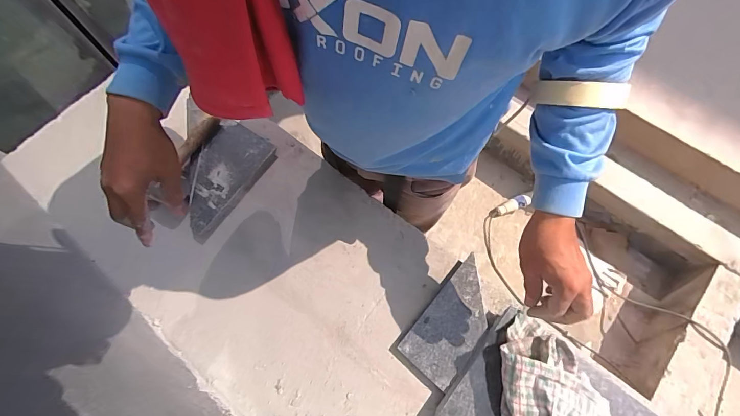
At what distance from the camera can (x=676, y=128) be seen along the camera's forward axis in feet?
4.844

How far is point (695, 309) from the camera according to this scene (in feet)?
3.628

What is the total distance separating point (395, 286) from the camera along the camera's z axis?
0.623 m

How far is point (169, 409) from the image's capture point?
1.440 feet

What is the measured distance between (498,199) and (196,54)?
1.362 metres

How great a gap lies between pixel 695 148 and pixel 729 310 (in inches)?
27.59

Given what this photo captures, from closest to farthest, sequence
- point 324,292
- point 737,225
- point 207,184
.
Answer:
1. point 324,292
2. point 207,184
3. point 737,225

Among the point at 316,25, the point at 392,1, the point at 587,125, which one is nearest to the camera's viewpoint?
the point at 392,1

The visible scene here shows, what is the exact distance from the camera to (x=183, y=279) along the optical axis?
27.88 inches

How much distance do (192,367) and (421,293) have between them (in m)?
0.399

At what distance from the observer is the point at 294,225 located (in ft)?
2.192

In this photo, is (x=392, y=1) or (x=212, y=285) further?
(x=212, y=285)

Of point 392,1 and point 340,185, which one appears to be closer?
point 392,1

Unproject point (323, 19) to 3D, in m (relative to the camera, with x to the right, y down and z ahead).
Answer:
(-0.032, -0.128, 0.241)

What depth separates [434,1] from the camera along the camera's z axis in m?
0.204

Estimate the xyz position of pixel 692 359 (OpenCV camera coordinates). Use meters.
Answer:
(0.957, 0.448, 1.049)

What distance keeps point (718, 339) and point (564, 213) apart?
1154mm

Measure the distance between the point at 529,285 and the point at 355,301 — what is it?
0.287 m

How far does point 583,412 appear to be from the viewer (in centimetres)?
47.0

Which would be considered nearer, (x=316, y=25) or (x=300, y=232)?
(x=316, y=25)

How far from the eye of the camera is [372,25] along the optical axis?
0.758ft

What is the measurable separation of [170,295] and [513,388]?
0.577m

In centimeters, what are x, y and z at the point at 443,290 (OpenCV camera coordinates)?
(12.5, 14.0, 60.0)
